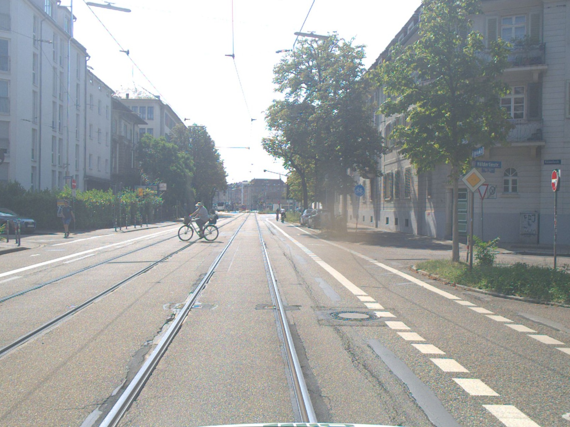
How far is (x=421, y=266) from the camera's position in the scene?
15.4 m

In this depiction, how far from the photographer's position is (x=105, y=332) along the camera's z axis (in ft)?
22.9

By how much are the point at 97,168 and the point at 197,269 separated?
162 feet

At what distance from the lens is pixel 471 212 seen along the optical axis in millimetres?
28454

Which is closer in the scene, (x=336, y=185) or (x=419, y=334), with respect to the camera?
(x=419, y=334)

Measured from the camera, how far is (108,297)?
9.74m

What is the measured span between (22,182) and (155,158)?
1446 inches

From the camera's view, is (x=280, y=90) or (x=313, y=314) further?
(x=280, y=90)

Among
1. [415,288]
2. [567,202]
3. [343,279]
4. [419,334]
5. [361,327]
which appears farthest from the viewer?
[567,202]

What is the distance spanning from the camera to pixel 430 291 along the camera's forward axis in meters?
11.2

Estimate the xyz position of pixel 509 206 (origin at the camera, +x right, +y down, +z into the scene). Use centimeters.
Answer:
(1074, -31, 2757)

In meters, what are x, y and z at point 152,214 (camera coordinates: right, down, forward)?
(-13.40, 0.07, 57.95)

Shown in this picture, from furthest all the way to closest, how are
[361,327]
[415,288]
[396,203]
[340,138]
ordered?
1. [396,203]
2. [340,138]
3. [415,288]
4. [361,327]

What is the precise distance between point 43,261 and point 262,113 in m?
27.0

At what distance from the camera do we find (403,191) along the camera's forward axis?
36.2m

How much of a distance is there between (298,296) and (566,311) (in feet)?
14.6

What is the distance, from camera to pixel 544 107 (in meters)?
26.7

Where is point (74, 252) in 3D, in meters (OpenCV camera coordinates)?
(-7.01, 1.24, 19.09)

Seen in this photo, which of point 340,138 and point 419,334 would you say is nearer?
point 419,334

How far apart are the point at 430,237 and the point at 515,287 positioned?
19785 mm

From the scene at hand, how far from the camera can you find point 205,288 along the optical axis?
11205 millimetres

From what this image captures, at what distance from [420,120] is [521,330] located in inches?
311

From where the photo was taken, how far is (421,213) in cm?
3305
